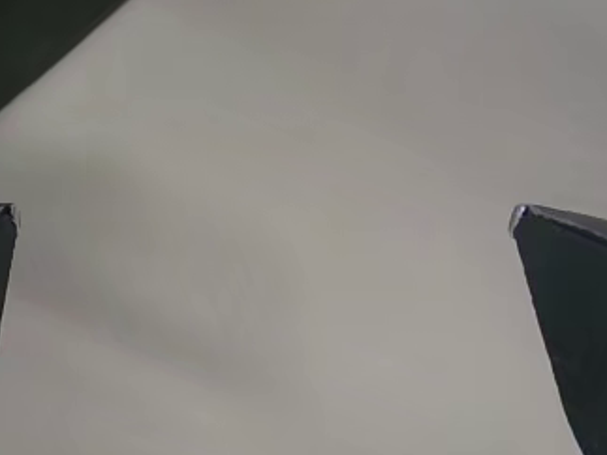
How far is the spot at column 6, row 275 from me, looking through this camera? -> 9.7 centimeters.
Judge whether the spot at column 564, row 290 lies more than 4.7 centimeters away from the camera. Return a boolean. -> True
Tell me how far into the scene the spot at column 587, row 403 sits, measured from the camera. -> 9.2 centimeters.
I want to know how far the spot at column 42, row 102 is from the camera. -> 19.7 centimeters.
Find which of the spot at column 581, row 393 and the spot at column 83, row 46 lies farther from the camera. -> The spot at column 83, row 46.
